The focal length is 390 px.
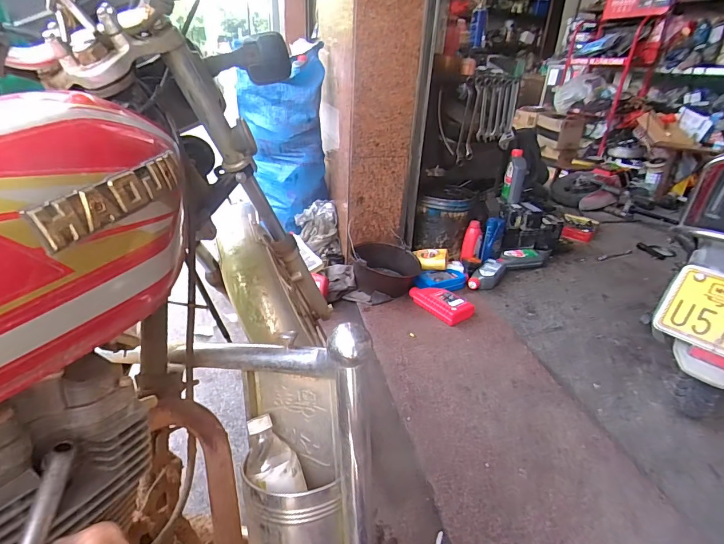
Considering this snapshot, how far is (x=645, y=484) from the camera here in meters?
0.90

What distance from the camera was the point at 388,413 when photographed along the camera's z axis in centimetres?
105.6

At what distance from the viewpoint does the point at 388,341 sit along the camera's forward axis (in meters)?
1.28

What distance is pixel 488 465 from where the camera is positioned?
915mm

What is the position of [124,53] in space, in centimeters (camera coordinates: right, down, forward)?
(-26.0, -23.9, 42.9)

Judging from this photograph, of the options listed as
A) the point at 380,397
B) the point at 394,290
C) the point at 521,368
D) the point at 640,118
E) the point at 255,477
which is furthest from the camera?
the point at 640,118

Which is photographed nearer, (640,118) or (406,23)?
(406,23)

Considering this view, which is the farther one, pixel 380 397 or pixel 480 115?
pixel 480 115

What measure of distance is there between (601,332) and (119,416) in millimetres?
1505

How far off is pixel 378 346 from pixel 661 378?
2.897 feet

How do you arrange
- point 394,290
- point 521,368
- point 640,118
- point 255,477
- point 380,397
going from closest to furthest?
point 255,477, point 380,397, point 521,368, point 394,290, point 640,118

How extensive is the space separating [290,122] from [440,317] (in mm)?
980

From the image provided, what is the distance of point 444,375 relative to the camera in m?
1.18

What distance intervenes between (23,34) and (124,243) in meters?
0.34

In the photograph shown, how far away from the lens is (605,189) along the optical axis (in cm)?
215.7

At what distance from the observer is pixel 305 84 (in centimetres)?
155.2

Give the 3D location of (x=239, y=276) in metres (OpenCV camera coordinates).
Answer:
(-0.207, 0.007, 0.665)

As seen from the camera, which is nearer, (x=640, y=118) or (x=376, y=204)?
(x=376, y=204)

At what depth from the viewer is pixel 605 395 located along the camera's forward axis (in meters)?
1.14

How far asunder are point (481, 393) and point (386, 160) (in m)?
0.88

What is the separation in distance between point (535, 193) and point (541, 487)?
6.424 feet

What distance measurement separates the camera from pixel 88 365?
374mm

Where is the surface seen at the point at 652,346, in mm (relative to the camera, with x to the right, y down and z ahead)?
(980, 250, 1319)
